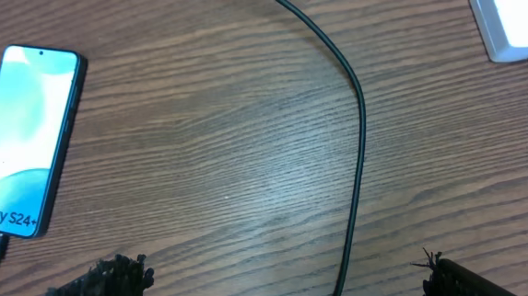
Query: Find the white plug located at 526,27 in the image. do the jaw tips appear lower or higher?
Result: In the image, the jaw tips appear lower than the white plug located at 526,27.
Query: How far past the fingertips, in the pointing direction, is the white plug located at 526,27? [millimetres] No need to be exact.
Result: Approximately 142 mm.
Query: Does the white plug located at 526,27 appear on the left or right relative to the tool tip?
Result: It's right for the white plug located at 526,27.
